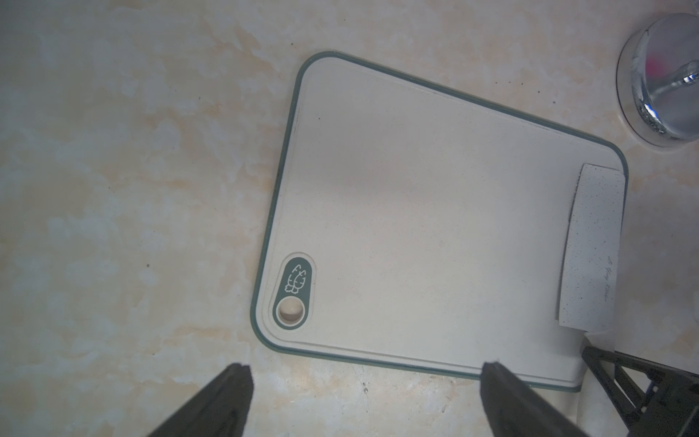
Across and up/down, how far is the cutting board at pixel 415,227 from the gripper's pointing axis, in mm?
right: 67 mm; down: 33 mm
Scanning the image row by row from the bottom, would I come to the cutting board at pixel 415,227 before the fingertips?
no
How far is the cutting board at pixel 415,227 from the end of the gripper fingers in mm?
183 mm
